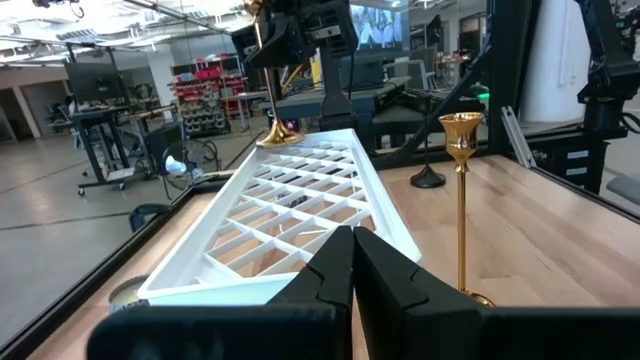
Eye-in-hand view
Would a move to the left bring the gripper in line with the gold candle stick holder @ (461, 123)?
nope
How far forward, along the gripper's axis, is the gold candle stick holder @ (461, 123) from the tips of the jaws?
The forward distance from the fingertips along the gripper's axis to the gold candle stick holder @ (461, 123) is 118 mm.
